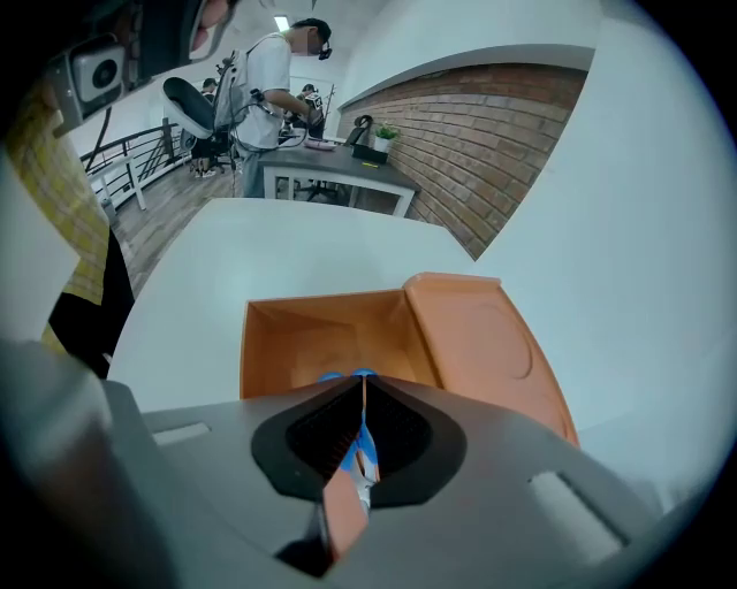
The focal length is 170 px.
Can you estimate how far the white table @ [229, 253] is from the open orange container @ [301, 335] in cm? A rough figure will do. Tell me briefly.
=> I'd say 17 centimetres.
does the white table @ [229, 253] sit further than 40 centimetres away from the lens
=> nope
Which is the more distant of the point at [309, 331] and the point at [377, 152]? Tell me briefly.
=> The point at [377, 152] is more distant.
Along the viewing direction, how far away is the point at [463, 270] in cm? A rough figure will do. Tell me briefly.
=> Maybe 36 centimetres.
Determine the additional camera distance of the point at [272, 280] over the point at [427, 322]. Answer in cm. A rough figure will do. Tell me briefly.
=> Around 7 centimetres, I think.
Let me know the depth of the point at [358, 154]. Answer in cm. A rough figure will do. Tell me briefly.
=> 99 centimetres or so.
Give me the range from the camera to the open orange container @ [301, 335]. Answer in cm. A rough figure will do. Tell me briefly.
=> It's about 16 centimetres away.
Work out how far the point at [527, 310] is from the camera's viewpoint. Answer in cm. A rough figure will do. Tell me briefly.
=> It's roughly 27 centimetres from the lens.
